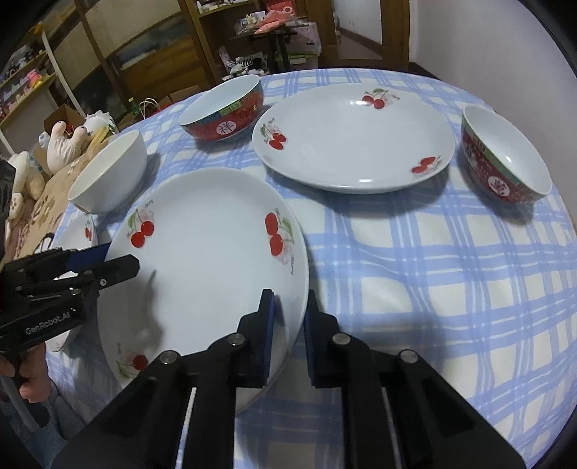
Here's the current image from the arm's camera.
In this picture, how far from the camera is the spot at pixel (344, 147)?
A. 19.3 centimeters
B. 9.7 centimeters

A

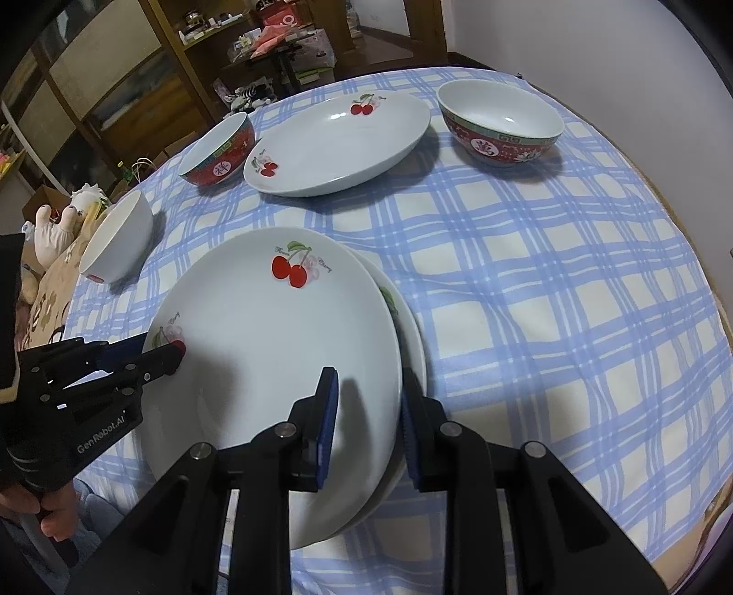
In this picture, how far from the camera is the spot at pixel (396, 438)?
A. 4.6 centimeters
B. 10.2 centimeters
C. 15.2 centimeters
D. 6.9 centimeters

B

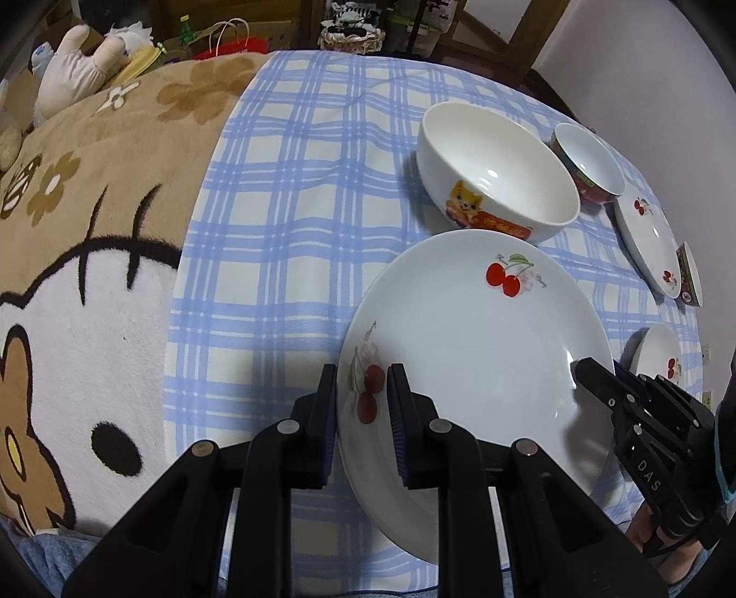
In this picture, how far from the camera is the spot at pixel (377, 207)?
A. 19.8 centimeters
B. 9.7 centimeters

A

